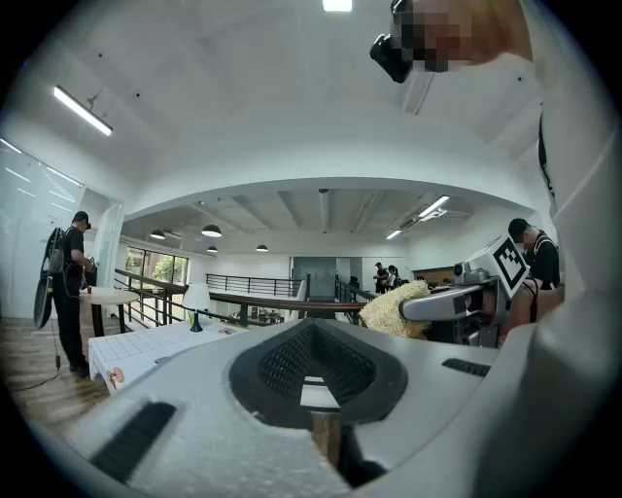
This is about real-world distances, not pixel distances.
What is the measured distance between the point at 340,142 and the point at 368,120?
23.35 inches

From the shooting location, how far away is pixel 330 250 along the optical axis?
7.12m

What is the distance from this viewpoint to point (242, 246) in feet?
24.38

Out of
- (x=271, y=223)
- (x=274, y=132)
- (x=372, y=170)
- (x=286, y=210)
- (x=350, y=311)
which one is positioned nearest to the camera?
(x=350, y=311)

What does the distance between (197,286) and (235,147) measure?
1.78 meters

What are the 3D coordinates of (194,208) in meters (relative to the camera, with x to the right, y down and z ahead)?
(-4.364, -1.434, 4.586)

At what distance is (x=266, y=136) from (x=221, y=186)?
0.85 m

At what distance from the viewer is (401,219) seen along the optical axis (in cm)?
525.5

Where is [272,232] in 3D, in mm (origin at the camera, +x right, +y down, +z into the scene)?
(-1985, -713, 7384)

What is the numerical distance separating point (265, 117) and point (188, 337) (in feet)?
8.62

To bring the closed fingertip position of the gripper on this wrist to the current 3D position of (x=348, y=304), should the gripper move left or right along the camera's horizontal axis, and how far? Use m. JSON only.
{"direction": "right", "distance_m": 0.311}

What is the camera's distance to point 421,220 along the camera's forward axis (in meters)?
3.89

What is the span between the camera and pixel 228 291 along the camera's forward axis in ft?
23.98

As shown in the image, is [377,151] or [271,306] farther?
[377,151]

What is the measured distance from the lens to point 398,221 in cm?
553.1

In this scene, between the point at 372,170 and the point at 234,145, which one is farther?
the point at 234,145

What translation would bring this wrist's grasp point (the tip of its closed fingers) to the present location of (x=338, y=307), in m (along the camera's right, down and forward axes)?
(0.222, 0.459, 1.060)

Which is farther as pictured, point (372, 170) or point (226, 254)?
point (226, 254)

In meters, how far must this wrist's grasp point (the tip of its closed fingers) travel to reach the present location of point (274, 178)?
1.58

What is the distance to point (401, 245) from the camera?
266.80 inches

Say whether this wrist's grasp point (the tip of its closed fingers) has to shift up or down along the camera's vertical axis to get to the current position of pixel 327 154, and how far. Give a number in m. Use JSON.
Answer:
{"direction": "up", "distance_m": 1.052}

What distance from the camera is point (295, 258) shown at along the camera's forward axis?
7397 mm

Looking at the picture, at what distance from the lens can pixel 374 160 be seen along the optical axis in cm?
136.2

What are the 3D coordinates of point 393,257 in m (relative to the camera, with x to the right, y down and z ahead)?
(4.069, 0.522, 6.762)

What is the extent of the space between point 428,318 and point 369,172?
1.54 m

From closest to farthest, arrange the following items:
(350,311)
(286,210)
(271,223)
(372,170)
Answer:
(350,311) < (372,170) < (286,210) < (271,223)

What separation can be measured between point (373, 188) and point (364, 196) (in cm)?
300.8
